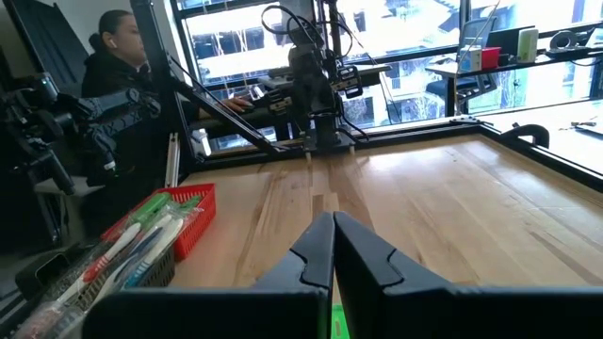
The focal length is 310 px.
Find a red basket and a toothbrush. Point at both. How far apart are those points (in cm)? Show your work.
Red basket: at (183, 193), depth ≈ 53.5 cm
Toothbrush: at (128, 235), depth ≈ 37.6 cm
Difference across the image ≈ 4.0 cm
Depth difference = 53.5 − 37.6 = 15.9 cm
Straight-line distance = √(difference across the image² + depth difference²) = √(4.0² + 15.9²) = 16.4 cm
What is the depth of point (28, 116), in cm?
61.9
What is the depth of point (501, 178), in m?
0.509
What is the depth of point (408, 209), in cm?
46.1
